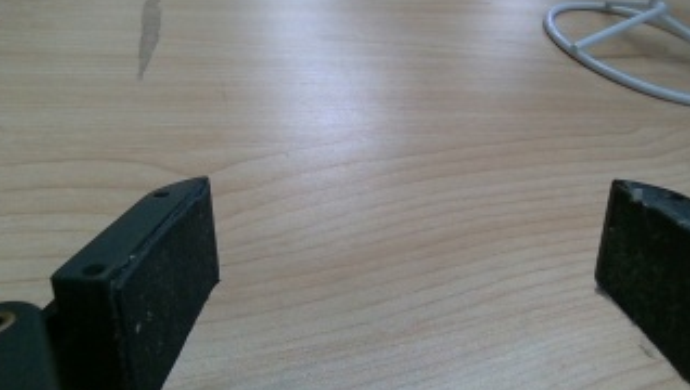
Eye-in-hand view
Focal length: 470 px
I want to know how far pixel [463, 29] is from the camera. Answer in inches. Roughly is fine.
~12 inches
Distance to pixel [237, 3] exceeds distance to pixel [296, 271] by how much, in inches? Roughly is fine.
~5 inches
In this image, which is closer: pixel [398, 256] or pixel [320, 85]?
pixel [398, 256]
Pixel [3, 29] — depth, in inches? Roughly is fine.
~9 inches
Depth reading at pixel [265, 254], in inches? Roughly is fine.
~6 inches
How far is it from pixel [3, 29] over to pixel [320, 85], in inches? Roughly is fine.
~6 inches
